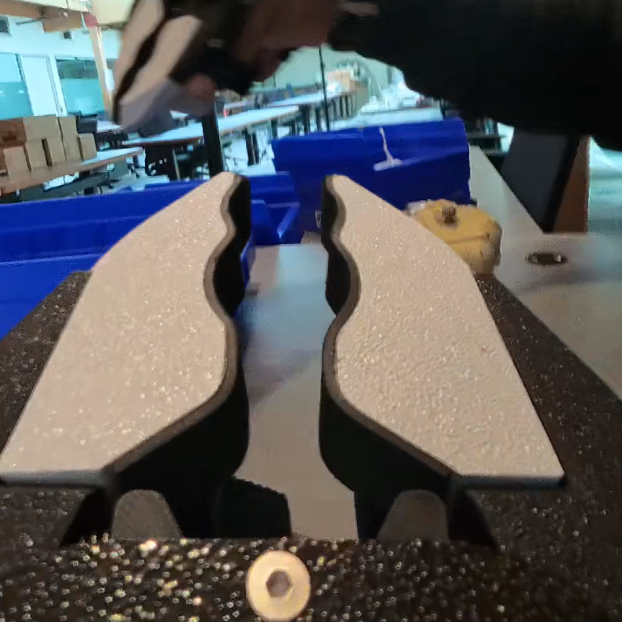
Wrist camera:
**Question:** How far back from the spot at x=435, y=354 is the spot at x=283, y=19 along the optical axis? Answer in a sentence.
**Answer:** The offset in depth of the spot at x=283, y=19 relative to the spot at x=435, y=354 is 25.8 cm.

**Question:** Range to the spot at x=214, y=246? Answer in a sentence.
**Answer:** The distance between the camera and the spot at x=214, y=246 comes out to 9.8 cm.

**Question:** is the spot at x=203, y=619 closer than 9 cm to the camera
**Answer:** Yes.

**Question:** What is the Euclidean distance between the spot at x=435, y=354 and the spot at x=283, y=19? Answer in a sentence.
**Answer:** From the spot at x=435, y=354 to the spot at x=283, y=19 it is 33.4 cm.

